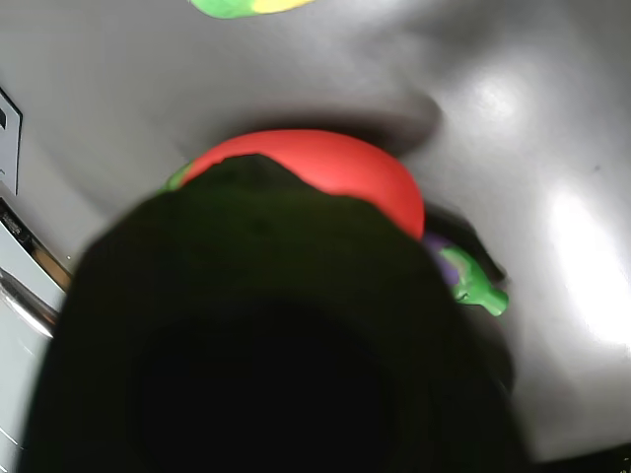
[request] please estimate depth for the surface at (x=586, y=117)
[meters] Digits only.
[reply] 0.12
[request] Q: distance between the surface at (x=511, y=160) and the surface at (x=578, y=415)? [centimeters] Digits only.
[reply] 23
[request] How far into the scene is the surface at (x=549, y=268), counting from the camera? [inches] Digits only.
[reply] 7
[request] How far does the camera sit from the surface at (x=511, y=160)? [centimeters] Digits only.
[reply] 15
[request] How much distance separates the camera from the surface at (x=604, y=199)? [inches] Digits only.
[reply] 5
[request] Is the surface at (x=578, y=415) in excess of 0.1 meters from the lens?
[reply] Yes.
